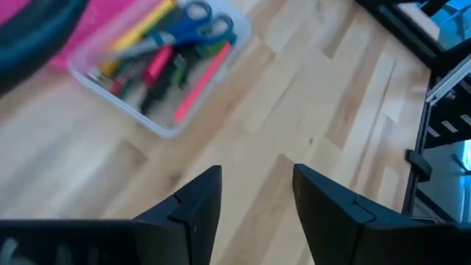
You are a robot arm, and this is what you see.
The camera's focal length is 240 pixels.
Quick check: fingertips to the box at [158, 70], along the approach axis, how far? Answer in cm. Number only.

20.6

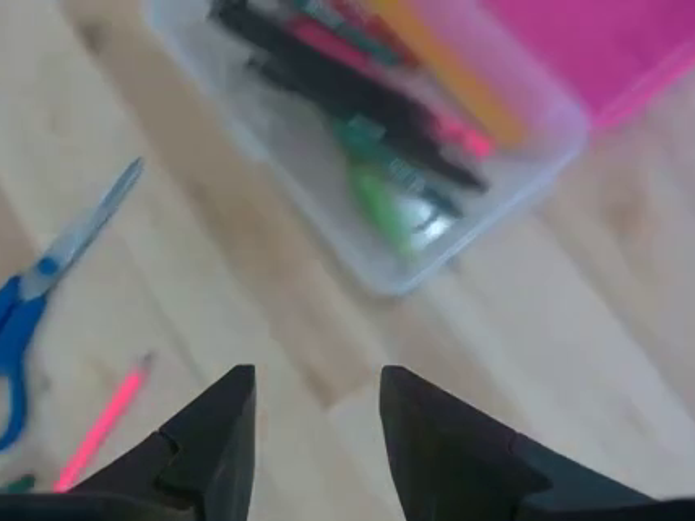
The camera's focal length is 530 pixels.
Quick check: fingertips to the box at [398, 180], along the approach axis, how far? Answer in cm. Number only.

19.4

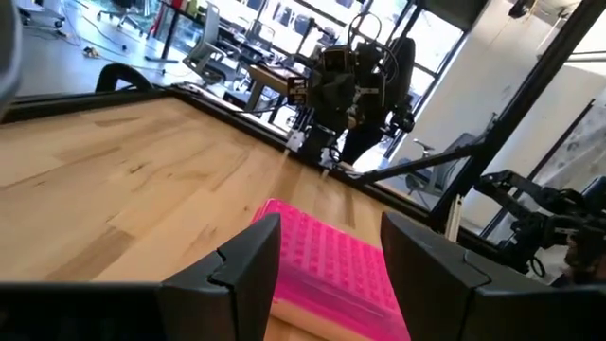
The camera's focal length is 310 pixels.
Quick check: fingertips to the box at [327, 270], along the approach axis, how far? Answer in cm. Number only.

15.1

